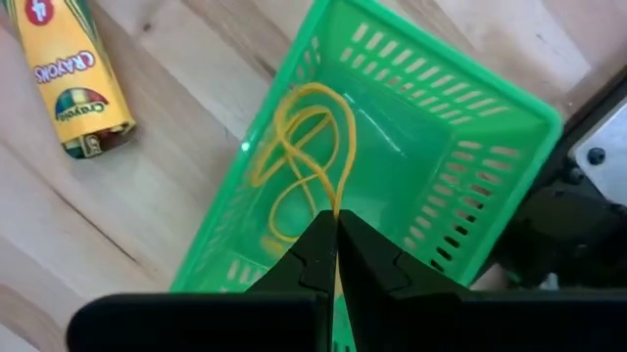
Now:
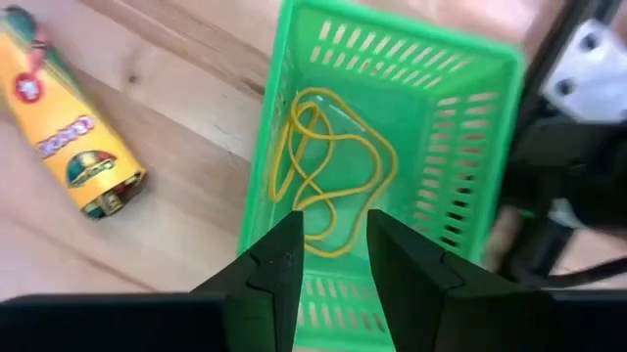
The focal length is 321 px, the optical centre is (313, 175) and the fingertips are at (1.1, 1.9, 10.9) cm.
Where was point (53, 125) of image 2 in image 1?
[54, 53]
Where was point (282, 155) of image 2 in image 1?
[278, 143]
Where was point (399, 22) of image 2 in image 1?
[439, 45]
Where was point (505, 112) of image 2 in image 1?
[523, 177]
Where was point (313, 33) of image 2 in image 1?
[348, 32]
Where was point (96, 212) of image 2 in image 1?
[76, 151]
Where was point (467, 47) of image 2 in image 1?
[505, 93]
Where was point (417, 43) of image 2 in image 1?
[453, 74]
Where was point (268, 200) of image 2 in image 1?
[248, 183]
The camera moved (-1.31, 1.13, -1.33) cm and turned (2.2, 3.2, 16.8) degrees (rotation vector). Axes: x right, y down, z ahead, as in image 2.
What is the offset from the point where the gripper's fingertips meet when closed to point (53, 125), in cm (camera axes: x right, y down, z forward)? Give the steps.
Match in image 1: (54, 53)
Lens distortion: small
Without the rotation = (54, 53) rotated by (-2.2, -3.2, -16.8) degrees = (2, 146)
Disparity in x = 2 - 53 = -51 px
Pixels from centre = 2 - 313 = -311 px
Depth = (focal length · move right - pixels from centre · move ahead) / disparity = (321 · (-1.31) - (-311) · (-1.33)) / (-51) = (-420.51 - 413.63) / (-51) = -834.14 / (-51) = 16.4 cm
Right of the camera ≈ -13.5 cm
Down from the camera ≈ -2.6 cm
From the fingertips = (right, down, depth) - fingertips = (-13.5, -2.6, 16.4) - (1.1, 1.9, 10.9) = (-14.6, -4.5, 5.5) cm
Would the fingertips close on that exact spot? no
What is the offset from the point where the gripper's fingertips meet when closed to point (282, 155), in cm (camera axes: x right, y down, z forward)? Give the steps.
Match in image 1: (278, 143)
Lens distortion: small
Without the rotation = (278, 143) rotated by (-2.2, -3.2, -16.8) degrees = (254, 169)
Disparity in x = 254 - 282 = -28 px
Pixels from centre = 254 - 313 = -59 px
Depth = (focal length · move right - pixels from centre · move ahead) / disparity = (321 · (-1.31) - (-59) · (-1.33)) / (-28) = (-420.51 - 78.47) / (-28) = -498.98 / (-28) = 17.8 cm
Right of the camera = (x - centre x) · depth / focal length = (282 - 313) · 17.8 / 321 = -1.7 cm
Down from the camera = (y - centre y) · depth / focal length = (155 - 175) · 17.8 / 321 = -1.1 cm
From the fingertips = (right, down, depth) - fingertips = (-1.7, -1.1, 17.8) - (1.1, 1.9, 10.9) = (-2.8, -3.0, 6.9) cm
Would the fingertips close on that exact spot? no
